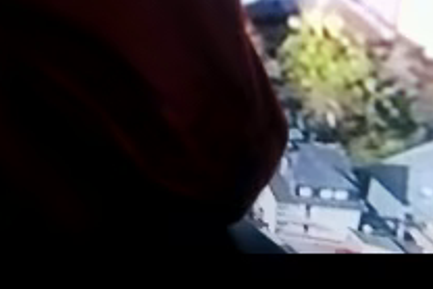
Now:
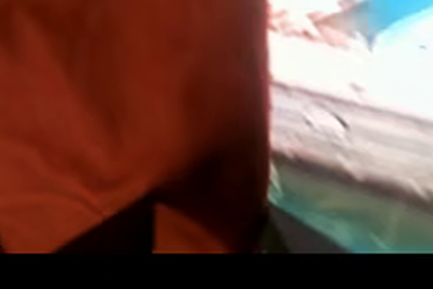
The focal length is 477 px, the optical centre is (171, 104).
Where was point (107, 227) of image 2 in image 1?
on the gripper
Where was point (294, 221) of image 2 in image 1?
on the gripper
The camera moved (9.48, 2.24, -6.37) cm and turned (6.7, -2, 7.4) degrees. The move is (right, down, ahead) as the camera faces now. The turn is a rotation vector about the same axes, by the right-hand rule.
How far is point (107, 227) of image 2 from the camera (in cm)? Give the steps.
Same point in image 1: it moves with the camera, so can't triangulate
Depth by eye ≈ 12.7 cm
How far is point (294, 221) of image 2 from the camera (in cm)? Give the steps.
Same point in image 1: it moves with the camera, so can't triangulate
Depth by eye ≈ 13.9 cm
